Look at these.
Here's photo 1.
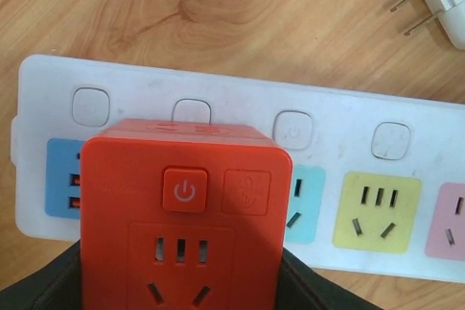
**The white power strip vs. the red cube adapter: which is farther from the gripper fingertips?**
white power strip

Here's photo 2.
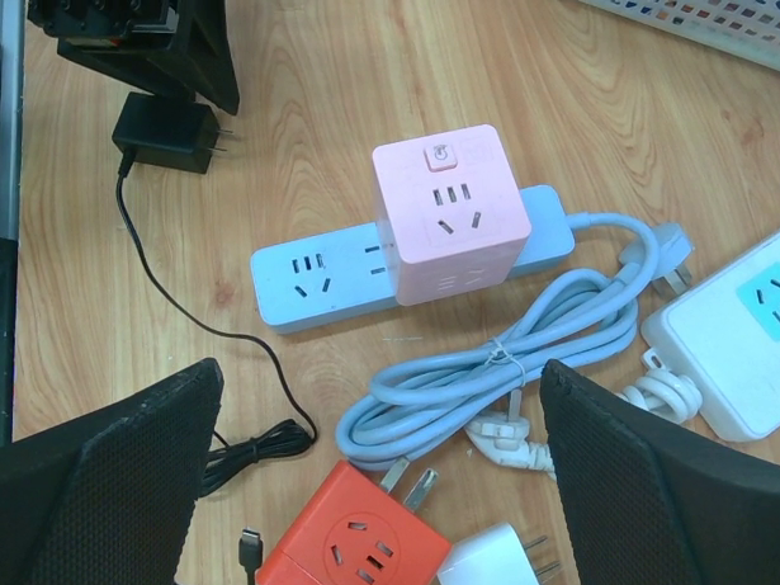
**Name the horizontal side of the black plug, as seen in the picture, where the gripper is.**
right

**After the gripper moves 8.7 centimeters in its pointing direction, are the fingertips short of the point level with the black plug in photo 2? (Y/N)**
Y

